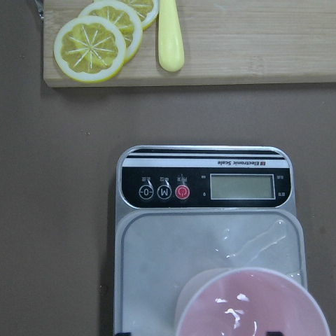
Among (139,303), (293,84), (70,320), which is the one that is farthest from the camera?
(293,84)

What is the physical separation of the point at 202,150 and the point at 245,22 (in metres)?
0.132

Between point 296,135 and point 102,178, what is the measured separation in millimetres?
182

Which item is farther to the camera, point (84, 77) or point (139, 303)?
point (84, 77)

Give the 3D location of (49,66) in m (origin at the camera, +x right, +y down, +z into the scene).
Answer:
(-0.100, -0.086, 0.276)

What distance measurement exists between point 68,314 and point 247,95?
0.804 ft

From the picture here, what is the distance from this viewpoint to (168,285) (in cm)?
23.2

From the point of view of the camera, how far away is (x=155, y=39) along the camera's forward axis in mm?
288

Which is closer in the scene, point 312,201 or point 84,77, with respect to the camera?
point 84,77

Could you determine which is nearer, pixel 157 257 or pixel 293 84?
pixel 157 257

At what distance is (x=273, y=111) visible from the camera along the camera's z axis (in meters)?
0.305

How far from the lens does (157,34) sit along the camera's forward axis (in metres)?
0.288

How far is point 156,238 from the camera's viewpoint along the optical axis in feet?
0.781

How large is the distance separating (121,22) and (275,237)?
218 millimetres

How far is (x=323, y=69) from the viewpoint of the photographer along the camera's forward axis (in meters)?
0.300

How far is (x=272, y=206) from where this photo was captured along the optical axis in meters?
0.267

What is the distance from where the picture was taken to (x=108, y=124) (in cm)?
28.9

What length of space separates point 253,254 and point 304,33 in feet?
0.693

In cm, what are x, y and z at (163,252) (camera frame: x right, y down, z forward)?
(-0.3, 6.2, 23.6)

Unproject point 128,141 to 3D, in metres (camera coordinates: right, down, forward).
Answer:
(-0.035, -0.023, 0.288)

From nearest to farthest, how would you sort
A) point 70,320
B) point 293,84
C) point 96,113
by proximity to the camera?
point 70,320 < point 96,113 < point 293,84

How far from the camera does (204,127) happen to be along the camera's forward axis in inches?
11.67

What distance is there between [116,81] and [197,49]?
0.079 meters
